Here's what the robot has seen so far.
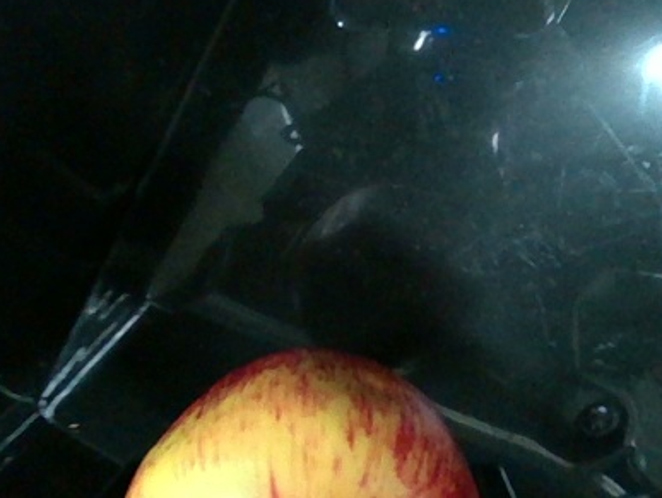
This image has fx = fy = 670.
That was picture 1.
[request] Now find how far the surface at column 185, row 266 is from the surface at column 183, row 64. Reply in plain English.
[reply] Looks like 2.4 inches.
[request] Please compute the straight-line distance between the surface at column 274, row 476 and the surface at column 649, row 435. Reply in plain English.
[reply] Roughly 5.2 inches in a straight line.
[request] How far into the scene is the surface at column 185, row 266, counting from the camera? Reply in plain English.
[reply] Around 7.9 inches.
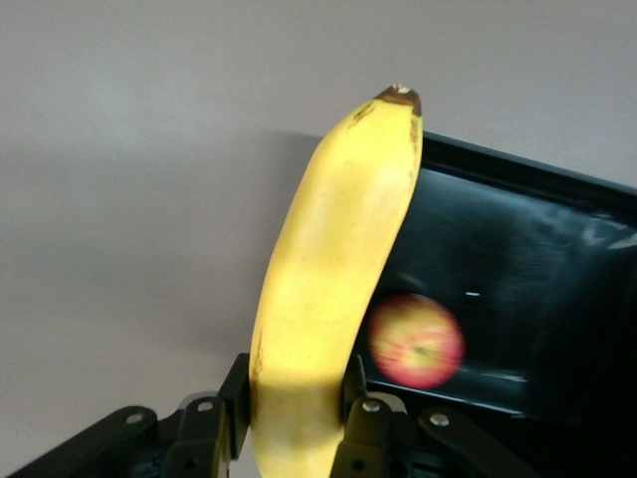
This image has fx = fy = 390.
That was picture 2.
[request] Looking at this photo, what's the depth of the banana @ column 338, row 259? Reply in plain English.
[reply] Looks like 4.8 inches.
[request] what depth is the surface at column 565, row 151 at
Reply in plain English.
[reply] Around 13.4 inches.
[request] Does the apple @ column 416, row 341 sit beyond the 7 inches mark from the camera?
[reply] Yes
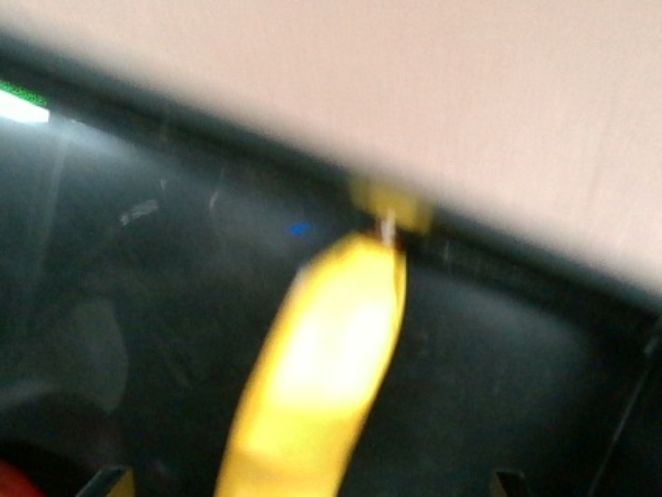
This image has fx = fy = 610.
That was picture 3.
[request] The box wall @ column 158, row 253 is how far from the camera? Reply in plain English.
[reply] Looks like 8.4 inches.
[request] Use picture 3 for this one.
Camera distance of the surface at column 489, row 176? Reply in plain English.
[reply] Roughly 8.4 inches from the viewpoint.
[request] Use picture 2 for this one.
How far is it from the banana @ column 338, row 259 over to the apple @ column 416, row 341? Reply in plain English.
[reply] approx 8.2 inches
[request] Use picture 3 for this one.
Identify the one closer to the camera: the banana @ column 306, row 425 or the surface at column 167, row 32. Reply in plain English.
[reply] the banana @ column 306, row 425
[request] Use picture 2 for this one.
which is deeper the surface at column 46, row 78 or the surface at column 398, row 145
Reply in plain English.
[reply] It would be the surface at column 46, row 78.
